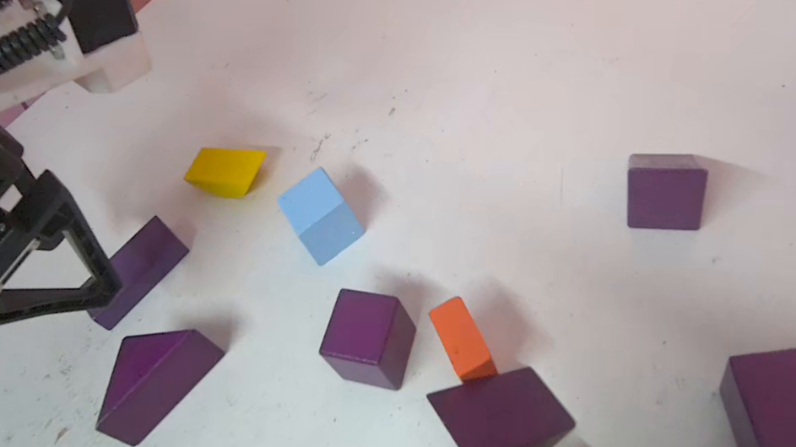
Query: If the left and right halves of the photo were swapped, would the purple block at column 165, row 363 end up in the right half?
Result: yes
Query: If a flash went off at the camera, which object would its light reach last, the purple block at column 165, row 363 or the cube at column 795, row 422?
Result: the purple block
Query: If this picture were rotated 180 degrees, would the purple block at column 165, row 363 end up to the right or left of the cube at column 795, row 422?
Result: right
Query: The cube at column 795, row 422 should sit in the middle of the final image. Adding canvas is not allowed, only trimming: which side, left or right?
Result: left
